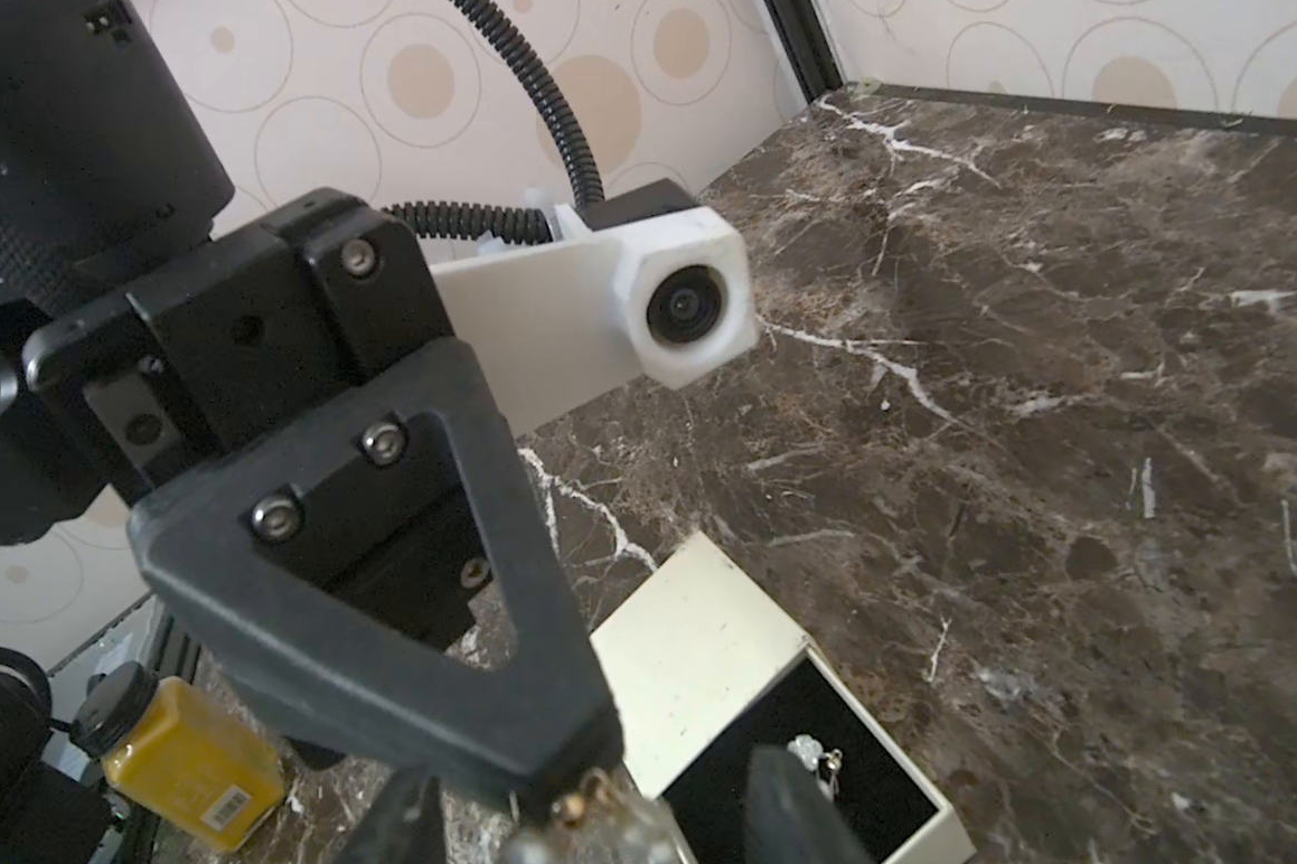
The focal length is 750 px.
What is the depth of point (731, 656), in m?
0.281
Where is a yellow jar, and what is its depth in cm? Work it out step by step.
Pixel: (177, 751)
Opposite edges: (93, 690), (262, 818)
Apparent span = √((262 − 93)² + (818 − 690)²) = 212 px
True span ≈ 10.9 cm
Distance = focal length × true span ÷ apparent span = 750 × 10.9 ÷ 212 = 38.6 cm
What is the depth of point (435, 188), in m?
0.692
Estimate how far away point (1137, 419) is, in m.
0.301
